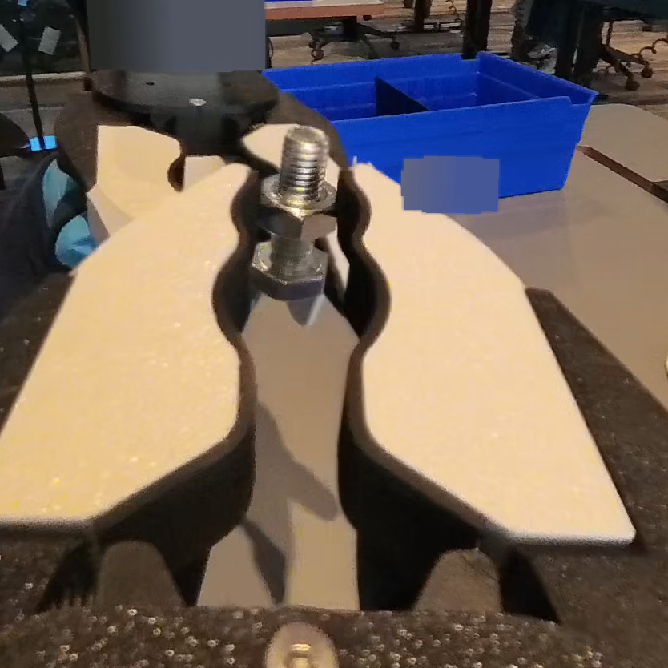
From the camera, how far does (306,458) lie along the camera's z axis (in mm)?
367

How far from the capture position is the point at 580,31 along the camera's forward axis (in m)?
3.17

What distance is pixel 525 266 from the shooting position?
0.54 meters

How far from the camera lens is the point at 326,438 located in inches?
14.88

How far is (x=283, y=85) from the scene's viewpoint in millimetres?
685

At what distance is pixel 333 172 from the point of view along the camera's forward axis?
19.2cm

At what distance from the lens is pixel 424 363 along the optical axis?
0.09 meters

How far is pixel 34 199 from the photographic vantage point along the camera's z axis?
0.32m

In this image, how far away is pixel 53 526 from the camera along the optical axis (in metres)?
0.07
